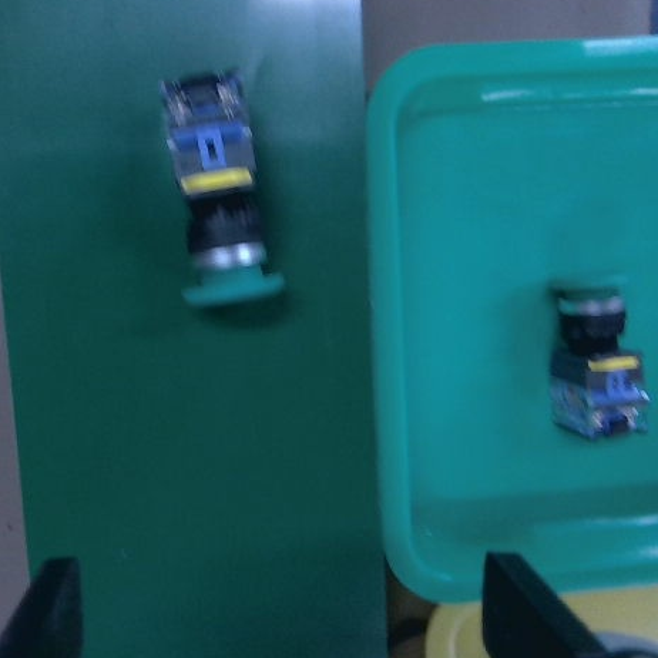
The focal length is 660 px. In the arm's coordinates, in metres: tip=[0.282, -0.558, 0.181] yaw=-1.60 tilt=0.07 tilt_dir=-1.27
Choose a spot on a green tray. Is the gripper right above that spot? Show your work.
Green tray: pixel (526, 161)
Where the gripper would land: (242, 456)
Error right in the picture ≈ 0.152 m
Error up in the picture ≈ 0.132 m
Picture right, in the arm's axes = (cos(yaw), sin(yaw)) = (cos(-1.60), sin(-1.60)) = (-0.029, -1.000)
Picture up, in the arm's axes = (-sin(yaw), cos(yaw)) = (1.000, -0.029)
Move = error right × picture right + error up × picture up = 0.152 × (-0.029, -1.000) + 0.132 × (1.000, -0.029) = (0.128, -0.156) m
New position = tip + move = (0.282, -0.558) + (0.128, -0.156) = (0.410, -0.714) m
Distance to move = √(0.128² + (-0.156)²) = 0.202 m
Lined up (within 0.02 m)? 0.202 ≥ 0.02, so no
